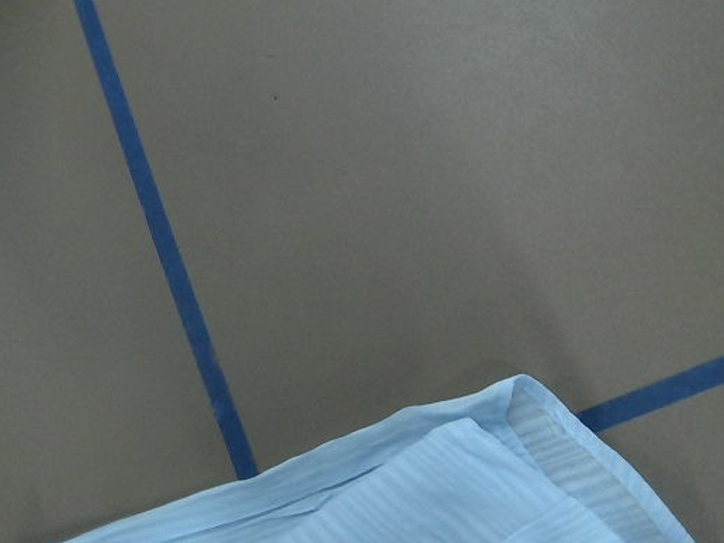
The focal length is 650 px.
What is the depth value of the spot at [281, 33]? [millimetres] Reply in plain English. Answer: It's roughly 310 millimetres from the lens.
Compute the depth of the spot at [27, 515] in camera coordinates. [millimetres] Reply in plain English. Answer: Roughly 299 millimetres from the viewpoint.
What's the camera's distance to the spot at [585, 18]? [millimetres] Reply in plain English. Answer: It's 281 millimetres away.
Compute the depth of the spot at [598, 404] in camera coordinates. [millimetres] Reply in plain English. Answer: 255 millimetres.
